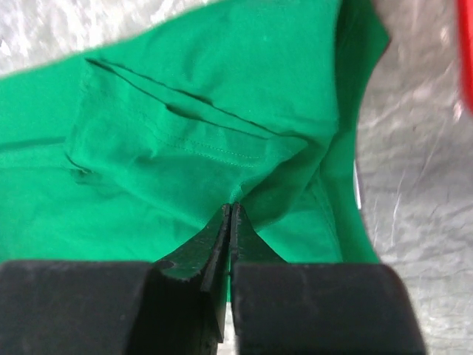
how far forward must the claw go to be level with the green cloth at (x=229, y=103)
Roughly is fine. Tell me briefly.
Estimated 81mm.
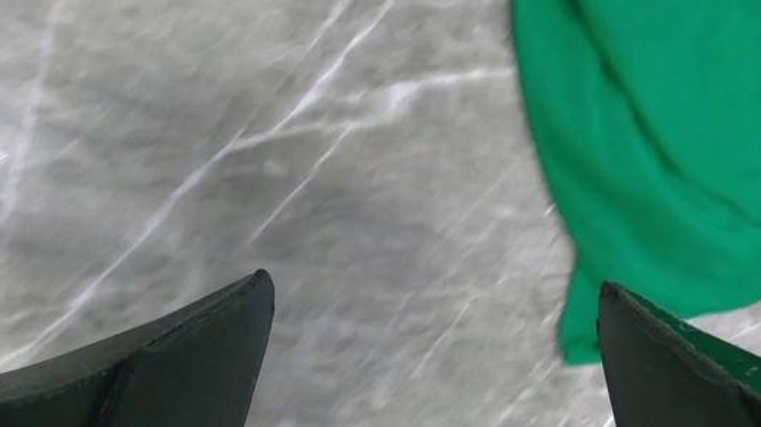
how far forward must the claw go to be level with the green cloth at (x=715, y=29)
Roughly is fine. Tell me briefly.
Estimated 189mm.
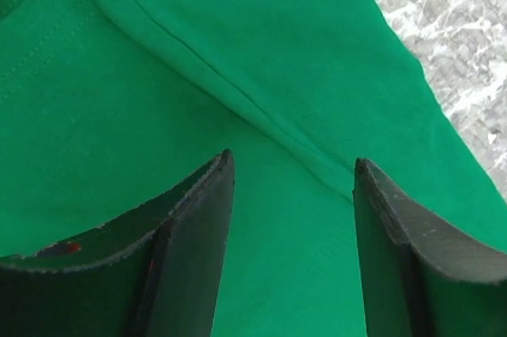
how far forward must the claw go to be level with the green cloth at (x=182, y=14)
Roughly is fine. Tell me briefly.
Estimated 85mm.
